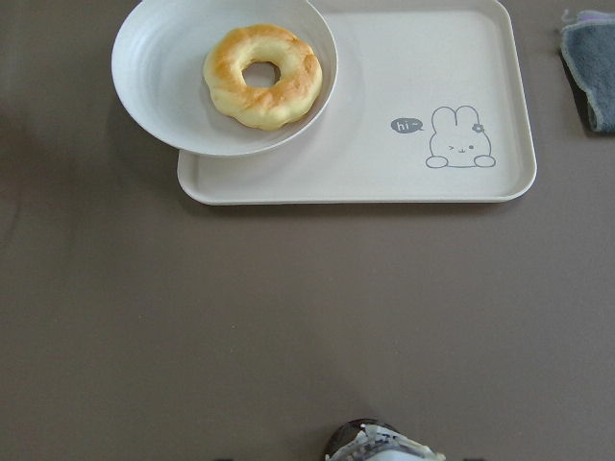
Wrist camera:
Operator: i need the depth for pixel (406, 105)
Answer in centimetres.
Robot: About 41.1 cm.
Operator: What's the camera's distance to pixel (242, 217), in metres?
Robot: About 0.384 m.
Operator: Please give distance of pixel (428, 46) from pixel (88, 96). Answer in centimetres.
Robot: About 33.3 cm.
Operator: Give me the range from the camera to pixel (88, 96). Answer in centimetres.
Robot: About 43.2 cm.
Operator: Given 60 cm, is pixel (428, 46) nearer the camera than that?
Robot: Yes.
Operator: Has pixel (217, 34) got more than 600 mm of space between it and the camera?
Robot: No.
